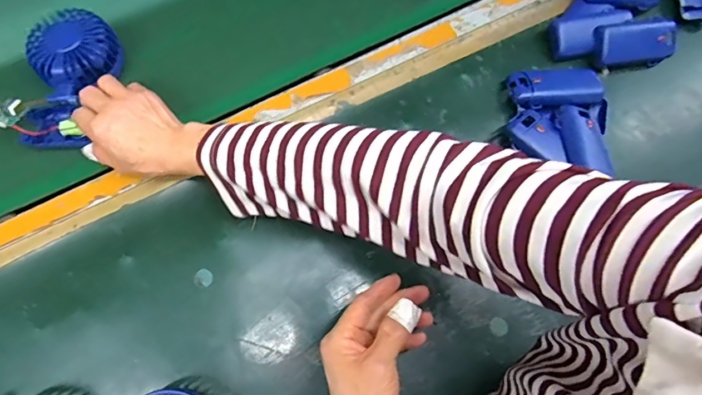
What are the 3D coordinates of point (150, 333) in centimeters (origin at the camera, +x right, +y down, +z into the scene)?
(-18.0, 12.2, 38.4)

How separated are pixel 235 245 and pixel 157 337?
0.106 m

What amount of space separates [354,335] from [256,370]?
11.3 centimetres

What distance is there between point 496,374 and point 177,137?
0.353 m

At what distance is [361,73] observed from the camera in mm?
487

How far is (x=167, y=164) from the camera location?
0.383 meters

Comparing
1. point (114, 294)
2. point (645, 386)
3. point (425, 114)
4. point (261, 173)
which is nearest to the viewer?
point (645, 386)

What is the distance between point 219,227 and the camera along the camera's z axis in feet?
1.353

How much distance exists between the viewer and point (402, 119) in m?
0.476

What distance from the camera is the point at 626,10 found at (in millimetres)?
520

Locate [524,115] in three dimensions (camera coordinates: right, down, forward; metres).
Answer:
(0.171, -0.081, 0.456)

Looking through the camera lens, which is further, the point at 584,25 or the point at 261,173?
the point at 584,25

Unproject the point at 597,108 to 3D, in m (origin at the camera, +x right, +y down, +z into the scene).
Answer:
(0.260, -0.094, 0.494)

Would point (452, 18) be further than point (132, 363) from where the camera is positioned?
Yes

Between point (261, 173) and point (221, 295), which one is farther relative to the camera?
point (221, 295)

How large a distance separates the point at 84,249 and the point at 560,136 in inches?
18.33

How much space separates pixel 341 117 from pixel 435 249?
0.690 feet

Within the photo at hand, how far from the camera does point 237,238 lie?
0.412 m

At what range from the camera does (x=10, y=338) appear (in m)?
0.376

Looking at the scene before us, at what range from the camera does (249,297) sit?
0.406m

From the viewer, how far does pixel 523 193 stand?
0.263 meters

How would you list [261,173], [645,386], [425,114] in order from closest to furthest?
[645,386]
[261,173]
[425,114]

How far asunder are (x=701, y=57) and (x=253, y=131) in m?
0.515
